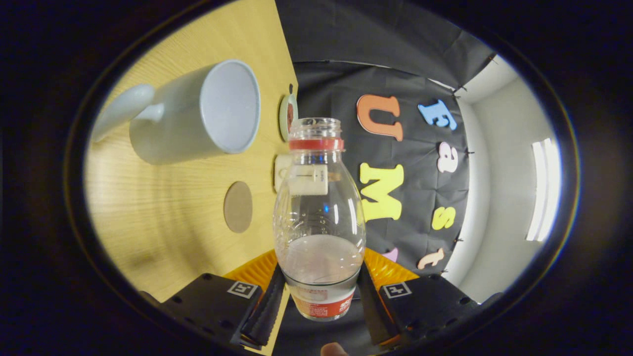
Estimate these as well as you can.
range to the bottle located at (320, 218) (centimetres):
8.7
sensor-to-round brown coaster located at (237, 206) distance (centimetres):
28.0
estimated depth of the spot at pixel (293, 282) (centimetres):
9.3
